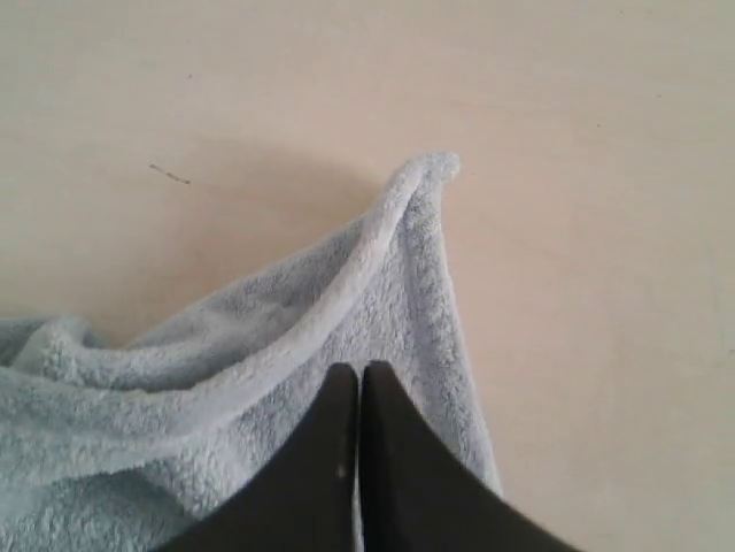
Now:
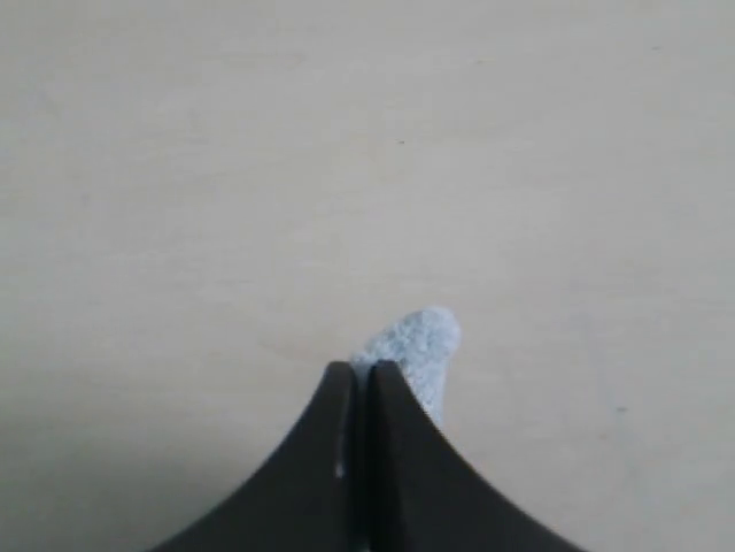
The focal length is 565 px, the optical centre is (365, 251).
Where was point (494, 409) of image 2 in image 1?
[635, 316]
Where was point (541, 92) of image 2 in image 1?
[707, 129]
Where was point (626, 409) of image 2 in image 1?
[732, 350]
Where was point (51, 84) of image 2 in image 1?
[377, 15]
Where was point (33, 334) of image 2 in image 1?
[326, 155]
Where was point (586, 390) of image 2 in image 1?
[705, 327]
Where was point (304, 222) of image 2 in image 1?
[526, 151]
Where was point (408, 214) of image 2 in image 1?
[599, 171]
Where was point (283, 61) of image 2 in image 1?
[534, 52]
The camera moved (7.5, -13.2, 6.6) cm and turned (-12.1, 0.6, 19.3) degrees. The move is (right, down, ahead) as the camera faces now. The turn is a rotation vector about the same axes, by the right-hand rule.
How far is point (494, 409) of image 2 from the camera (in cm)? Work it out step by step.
Match in image 1: (635, 316)
Lens distortion: small
With the camera's turn undone = (635, 316) rotated by (12.1, -0.6, -19.3) degrees = (618, 105)
Disparity in y = 105 − 409 = -304 px
Pixels from centre = 105 − 251 = -146 px
Depth = (focal length × move down − pixels from centre × move ahead) ÷ disparity = (565 × (-13.2) − (-146) × 6.6) ÷ (-304) = (-7458 − (-963.6)) ÷ (-304) = -6494.4 ÷ (-304) = 21.4 cm
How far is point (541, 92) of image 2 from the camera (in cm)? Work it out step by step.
Match in image 1: (707, 129)
Lens distortion: small
With the camera's turn undone = (707, 129) rotated by (12.1, -0.6, -19.3) degrees = (645, -120)
Disparity in y = -120 − 92 = -212 px
Pixels from centre = -120 − 251 = -371 px
Depth = (focal length × move down − pixels from centre × move ahead) ÷ disparity = (565 × (-13.2) − (-371) × 6.6) ÷ (-212) = (-7458 − (-2448.6)) ÷ (-212) = -5009.4 ÷ (-212) = 23.6 cm
